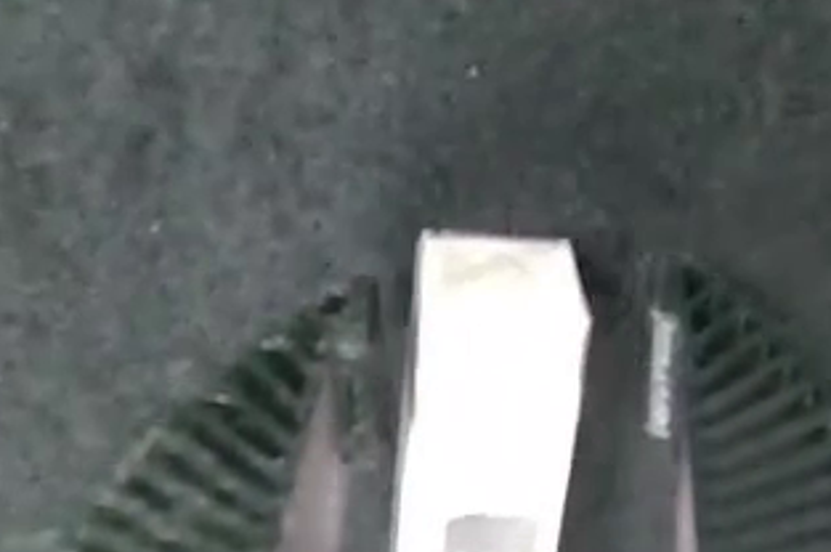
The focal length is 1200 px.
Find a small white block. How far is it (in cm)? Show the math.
Location: (484, 542)
Endpoints: (396, 502), (562, 519)
Size in the image = √((562 − 396)² + (519 − 502)²) = 167 px
Real size ≈ 1.7 cm
Depth = focal length × real size ÷ size in the image = 1200 × 1.7 ÷ 167 = 12.2 cm
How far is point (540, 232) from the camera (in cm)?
12.3
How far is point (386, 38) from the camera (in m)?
0.12
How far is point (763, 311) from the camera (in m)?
0.13
